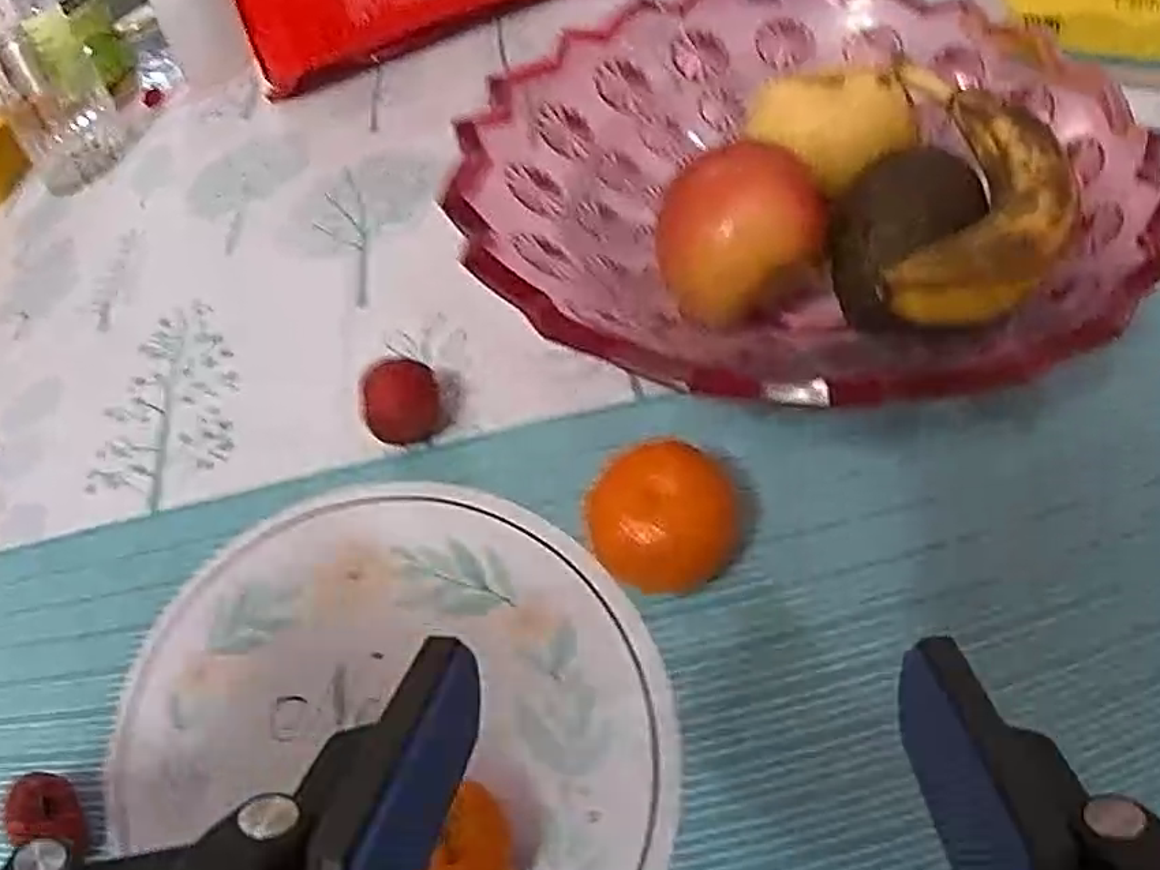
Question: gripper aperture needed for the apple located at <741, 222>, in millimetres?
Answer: ~63 millimetres.

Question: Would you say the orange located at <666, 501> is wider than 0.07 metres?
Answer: No.

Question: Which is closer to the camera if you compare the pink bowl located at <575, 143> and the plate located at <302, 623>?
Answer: The plate.

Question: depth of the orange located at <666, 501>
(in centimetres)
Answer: ~24.0 centimetres.

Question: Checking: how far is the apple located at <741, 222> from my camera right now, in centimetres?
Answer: ~27.4 centimetres.

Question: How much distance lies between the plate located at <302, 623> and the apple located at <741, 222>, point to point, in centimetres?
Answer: ~20.4 centimetres.

